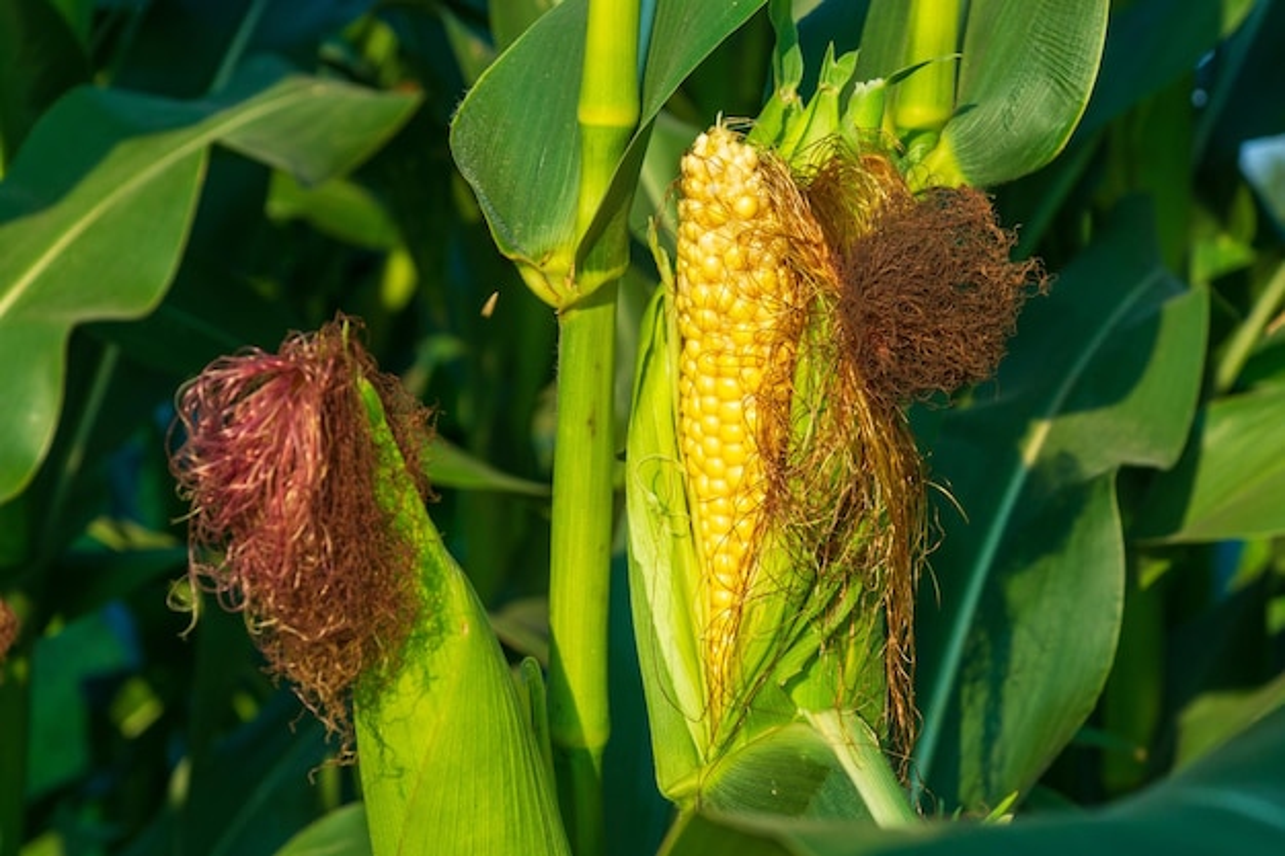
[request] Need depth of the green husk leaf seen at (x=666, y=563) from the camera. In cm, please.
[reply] 82.1 cm.
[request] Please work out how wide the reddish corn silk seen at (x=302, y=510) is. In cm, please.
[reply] 7.6 cm.
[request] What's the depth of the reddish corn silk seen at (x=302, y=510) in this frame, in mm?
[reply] 775 mm.
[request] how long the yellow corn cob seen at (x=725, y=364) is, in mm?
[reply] 179 mm.
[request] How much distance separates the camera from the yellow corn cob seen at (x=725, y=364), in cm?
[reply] 78.7 cm.
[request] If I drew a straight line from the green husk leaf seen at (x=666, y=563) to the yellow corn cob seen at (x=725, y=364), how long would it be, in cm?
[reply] 7.6 cm.
